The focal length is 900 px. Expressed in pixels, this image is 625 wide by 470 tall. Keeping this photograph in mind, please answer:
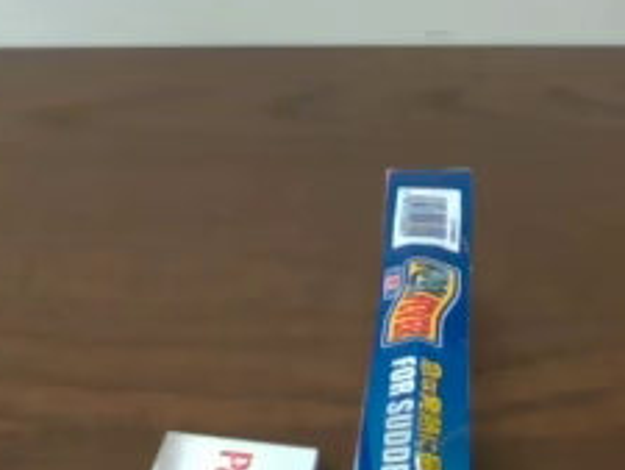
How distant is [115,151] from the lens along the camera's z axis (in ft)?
1.613

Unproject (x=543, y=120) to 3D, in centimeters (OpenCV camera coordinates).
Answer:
(13.2, -6.5, 53.0)

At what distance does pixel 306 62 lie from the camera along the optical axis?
0.593m

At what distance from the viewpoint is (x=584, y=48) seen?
0.615 m

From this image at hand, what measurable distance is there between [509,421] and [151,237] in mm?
186

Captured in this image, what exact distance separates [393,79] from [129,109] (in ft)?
0.541

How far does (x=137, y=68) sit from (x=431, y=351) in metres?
0.424

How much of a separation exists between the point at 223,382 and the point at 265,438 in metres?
0.033

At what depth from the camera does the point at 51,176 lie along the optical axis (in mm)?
468

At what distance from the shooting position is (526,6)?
23.88 inches

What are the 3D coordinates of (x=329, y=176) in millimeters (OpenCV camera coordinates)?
(8, -30, 473)

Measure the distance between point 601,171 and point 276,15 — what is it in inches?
9.53

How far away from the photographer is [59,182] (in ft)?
1.527

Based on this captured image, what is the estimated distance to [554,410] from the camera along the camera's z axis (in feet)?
1.106

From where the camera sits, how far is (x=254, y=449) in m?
0.281

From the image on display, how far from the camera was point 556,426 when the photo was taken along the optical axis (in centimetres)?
33.0

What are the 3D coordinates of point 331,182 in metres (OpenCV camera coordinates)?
(0.009, -0.027, 0.470)
